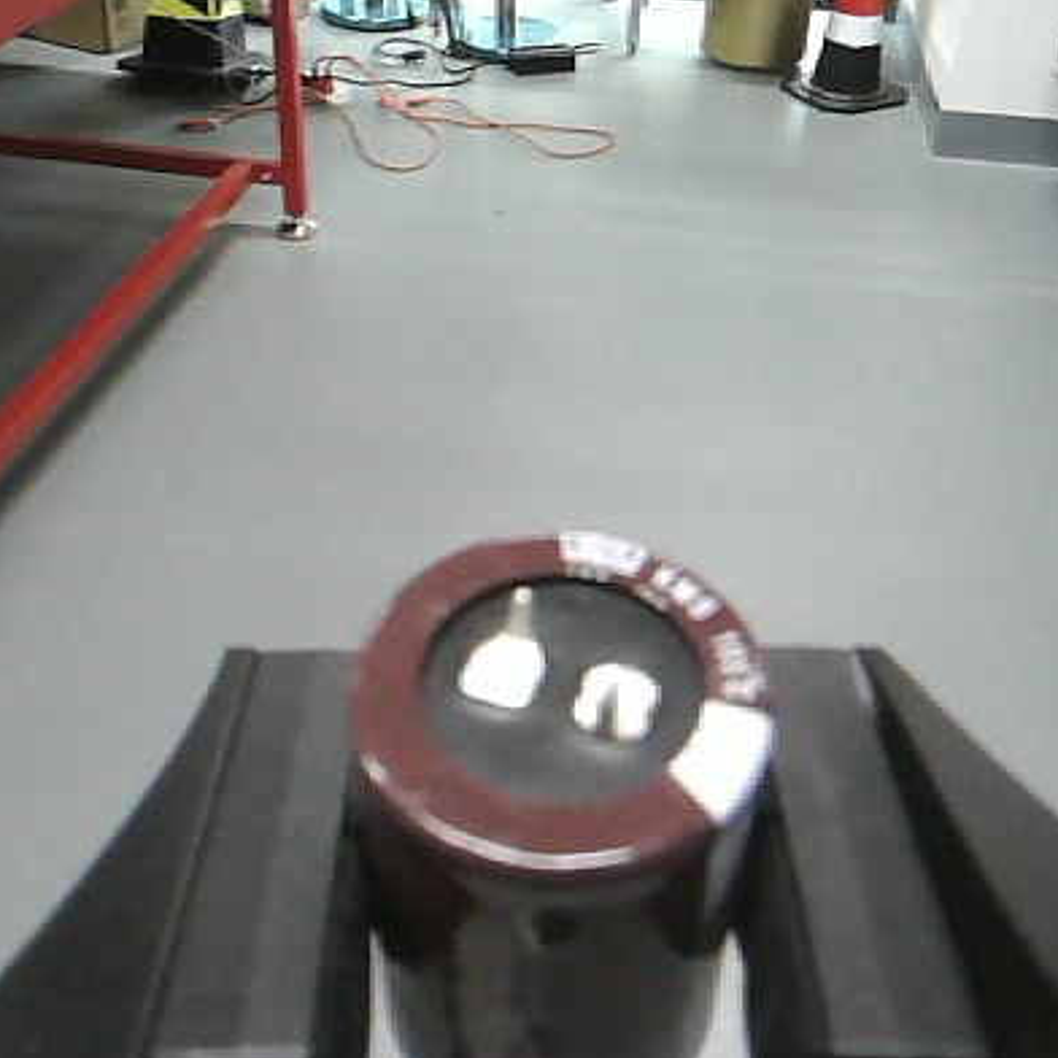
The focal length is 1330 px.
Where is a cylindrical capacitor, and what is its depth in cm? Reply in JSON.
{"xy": [562, 721], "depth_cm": 9.3}
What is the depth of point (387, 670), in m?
0.096
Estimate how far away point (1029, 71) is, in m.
2.867
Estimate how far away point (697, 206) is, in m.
2.767
